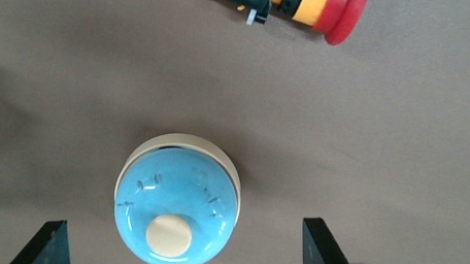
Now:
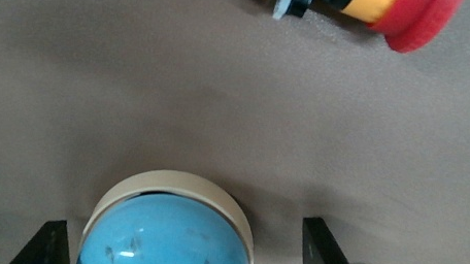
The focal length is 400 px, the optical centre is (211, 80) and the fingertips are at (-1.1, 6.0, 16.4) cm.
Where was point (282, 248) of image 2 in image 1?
[262, 190]
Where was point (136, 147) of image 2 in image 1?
[155, 117]
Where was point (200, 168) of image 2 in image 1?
[201, 130]
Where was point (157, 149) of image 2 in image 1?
[170, 117]
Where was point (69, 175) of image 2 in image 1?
[107, 139]
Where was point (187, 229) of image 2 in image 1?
[192, 168]
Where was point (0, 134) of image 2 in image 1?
[57, 110]
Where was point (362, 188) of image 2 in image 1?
[317, 143]
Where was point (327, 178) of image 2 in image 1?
[292, 137]
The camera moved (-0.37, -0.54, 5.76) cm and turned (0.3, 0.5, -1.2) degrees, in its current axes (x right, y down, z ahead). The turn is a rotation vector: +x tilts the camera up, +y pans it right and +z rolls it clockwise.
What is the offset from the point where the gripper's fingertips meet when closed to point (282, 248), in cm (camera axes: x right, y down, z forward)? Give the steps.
In image 1: (262, 190)
Lens distortion: small
Without the rotation = (262, 190) rotated by (-0.3, -0.5, 1.2) degrees = (256, 193)
Parallax in y = 193 - 248 = -55 px
Pixels from centre = 193 - 80 = 113 px
Depth = (focal length * move down - pixels from centre * move ahead) / parallax = (400 * (-0.54) - 113 * 5.76) / (-55) = (-216 - 650.88) / (-55) = -866.88 / (-55) = 15.8 cm
Right of the camera = (x - centre x) * depth / focal length = (282 - 211) * 15.8 / 400 = 2.8 cm
Down from the camera = (y - centre y) * depth / focal length = (248 - 80) * 15.8 / 400 = 6.6 cm
From the fingertips = (right, down, depth) - fingertips = (2.8, 6.6, 15.8) - (-1.1, 6.0, 16.4) = (3.9, 0.6, -0.6) cm
Between the fingers? maybe
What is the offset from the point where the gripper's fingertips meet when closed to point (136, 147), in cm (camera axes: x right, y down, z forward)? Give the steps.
In image 1: (155, 117)
Lens distortion: small
Without the rotation = (155, 117) rotated by (-0.3, -0.5, 1.2) degrees = (151, 118)
Parallax in y = 118 - 147 = -29 px
Pixels from centre = 118 - 80 = 38 px
Depth = (focal length * move down - pixels from centre * move ahead) / parallax = (400 * (-0.54) - 38 * 5.76) / (-29) = (-216 - 218.88) / (-29) = -434.88 / (-29) = 15.0 cm
Right of the camera = (x - centre x) * depth / focal length = (136 - 211) * 15.0 / 400 = -2.8 cm
Down from the camera = (y - centre y) * depth / focal length = (147 - 80) * 15.0 / 400 = 2.5 cm
From the fingertips = (right, down, depth) - fingertips = (-2.8, 2.5, 15.0) - (-1.1, 6.0, 16.4) = (-1.7, -3.5, -1.4) cm
Between the fingers? no
